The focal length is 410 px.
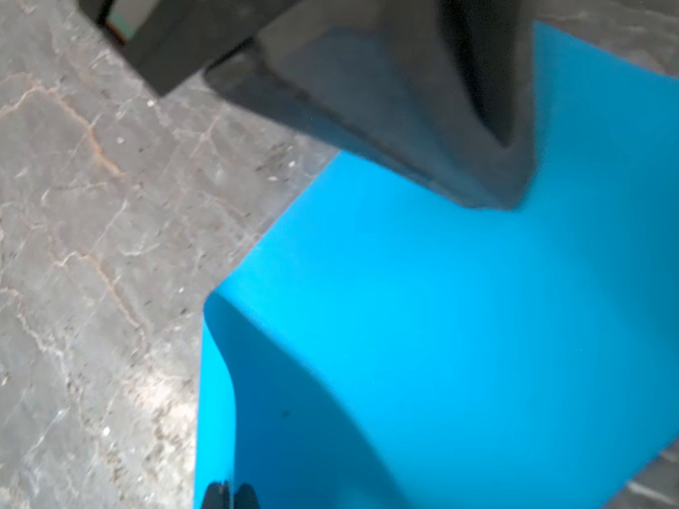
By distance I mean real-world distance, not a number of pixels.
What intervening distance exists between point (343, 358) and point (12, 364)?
126 millimetres

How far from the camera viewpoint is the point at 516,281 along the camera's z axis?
4.60 inches

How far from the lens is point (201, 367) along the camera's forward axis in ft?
0.402

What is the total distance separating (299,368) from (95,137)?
125 millimetres

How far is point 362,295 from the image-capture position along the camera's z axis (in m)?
0.122

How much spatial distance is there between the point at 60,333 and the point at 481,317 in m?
0.138

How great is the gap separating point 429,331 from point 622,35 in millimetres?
90

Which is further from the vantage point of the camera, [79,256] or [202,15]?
[79,256]

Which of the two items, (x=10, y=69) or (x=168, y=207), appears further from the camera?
(x=10, y=69)

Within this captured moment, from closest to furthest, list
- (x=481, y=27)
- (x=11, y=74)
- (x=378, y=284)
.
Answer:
1. (x=481, y=27)
2. (x=378, y=284)
3. (x=11, y=74)

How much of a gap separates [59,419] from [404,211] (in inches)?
5.18

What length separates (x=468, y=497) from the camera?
104 millimetres

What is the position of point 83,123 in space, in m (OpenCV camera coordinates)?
(-0.110, -0.054, 0.159)

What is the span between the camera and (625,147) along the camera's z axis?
0.123 m

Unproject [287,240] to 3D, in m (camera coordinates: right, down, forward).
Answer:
(-0.017, -0.004, 0.130)

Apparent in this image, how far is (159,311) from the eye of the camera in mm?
129

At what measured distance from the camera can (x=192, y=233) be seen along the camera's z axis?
13.6 centimetres

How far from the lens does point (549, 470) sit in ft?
0.344

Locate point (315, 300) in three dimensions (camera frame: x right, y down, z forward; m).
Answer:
(-0.008, 0.013, 0.123)

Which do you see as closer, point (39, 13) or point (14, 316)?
point (14, 316)

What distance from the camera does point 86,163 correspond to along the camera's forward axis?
15.2 cm

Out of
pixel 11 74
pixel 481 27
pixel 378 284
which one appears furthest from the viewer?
pixel 11 74

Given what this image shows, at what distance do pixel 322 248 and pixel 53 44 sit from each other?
17.1cm
